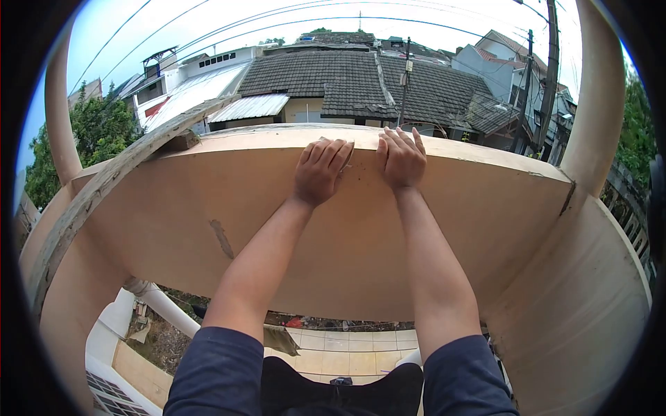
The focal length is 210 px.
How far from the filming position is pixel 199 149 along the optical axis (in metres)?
0.449

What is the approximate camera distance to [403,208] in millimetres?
392

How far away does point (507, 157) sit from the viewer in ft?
1.518

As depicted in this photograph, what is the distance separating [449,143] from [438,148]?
0.071 m

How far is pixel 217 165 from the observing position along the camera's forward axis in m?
0.461

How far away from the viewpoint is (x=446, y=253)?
29.6 cm

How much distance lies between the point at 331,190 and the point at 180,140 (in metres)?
0.450

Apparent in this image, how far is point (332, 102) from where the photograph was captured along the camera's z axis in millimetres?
8571

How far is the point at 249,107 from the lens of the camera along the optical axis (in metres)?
8.398

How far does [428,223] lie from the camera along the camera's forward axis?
0.345 m

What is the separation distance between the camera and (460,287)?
24.8 centimetres

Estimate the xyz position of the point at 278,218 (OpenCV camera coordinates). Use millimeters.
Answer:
(-109, 17, 368)

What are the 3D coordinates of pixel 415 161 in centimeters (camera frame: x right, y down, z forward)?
(15.2, -9.4, 40.2)

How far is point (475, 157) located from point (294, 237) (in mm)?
462

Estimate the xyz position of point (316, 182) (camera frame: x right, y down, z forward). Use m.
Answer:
(-0.046, -0.051, 0.412)
